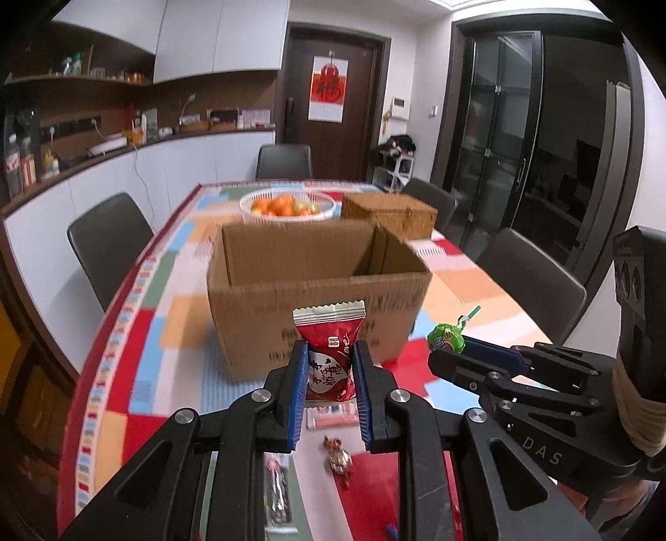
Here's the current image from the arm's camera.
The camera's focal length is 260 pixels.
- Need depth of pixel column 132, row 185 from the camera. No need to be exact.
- 106 cm
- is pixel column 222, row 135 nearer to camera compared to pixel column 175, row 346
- No
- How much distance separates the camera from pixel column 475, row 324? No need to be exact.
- 43 cm
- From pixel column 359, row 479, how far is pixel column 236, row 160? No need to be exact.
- 202 cm
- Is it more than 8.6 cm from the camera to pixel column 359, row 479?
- Yes
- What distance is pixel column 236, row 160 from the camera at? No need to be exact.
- 170 cm
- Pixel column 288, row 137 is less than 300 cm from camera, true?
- Yes
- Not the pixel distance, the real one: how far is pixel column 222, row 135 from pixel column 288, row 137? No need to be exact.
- 73 cm
